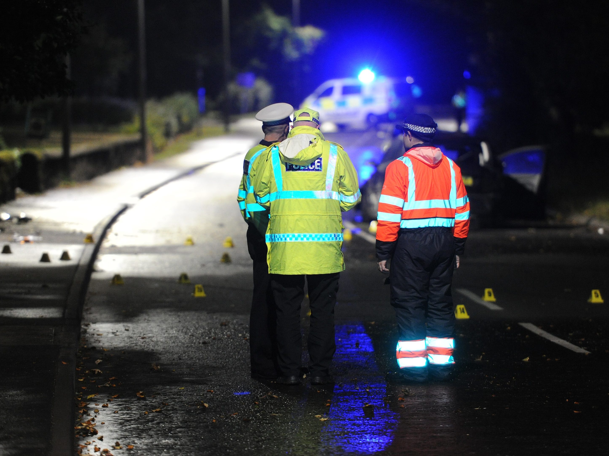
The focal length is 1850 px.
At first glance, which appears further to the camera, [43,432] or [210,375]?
[210,375]

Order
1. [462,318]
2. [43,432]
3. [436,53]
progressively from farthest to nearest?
1. [436,53]
2. [462,318]
3. [43,432]

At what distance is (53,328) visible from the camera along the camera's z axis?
15232 millimetres

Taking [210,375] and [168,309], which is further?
[168,309]

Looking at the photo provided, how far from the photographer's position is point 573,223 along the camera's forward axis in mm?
34682

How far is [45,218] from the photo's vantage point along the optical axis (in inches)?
1257

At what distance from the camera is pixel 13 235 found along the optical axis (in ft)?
89.8

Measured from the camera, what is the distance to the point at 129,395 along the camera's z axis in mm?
12080

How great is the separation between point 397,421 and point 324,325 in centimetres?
169

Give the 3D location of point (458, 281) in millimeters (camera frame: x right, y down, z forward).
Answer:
(1826, 639, 21838)

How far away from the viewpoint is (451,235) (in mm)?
12974

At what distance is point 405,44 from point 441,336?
5270 centimetres

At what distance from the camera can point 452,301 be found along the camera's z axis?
1285 cm

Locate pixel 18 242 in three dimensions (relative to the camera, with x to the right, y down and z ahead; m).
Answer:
(-4.03, 0.21, 26.03)

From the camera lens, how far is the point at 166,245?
2749 cm

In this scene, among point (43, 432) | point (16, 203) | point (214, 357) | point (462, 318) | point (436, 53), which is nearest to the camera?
point (43, 432)

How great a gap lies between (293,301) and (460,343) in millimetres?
3160

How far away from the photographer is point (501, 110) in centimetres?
5935

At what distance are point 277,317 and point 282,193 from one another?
0.96 metres

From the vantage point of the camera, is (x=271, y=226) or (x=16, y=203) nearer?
(x=271, y=226)

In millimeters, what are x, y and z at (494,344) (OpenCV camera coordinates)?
(1585, 969, 15399)

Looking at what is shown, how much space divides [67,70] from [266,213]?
33155 millimetres

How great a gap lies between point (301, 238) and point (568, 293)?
28.7ft
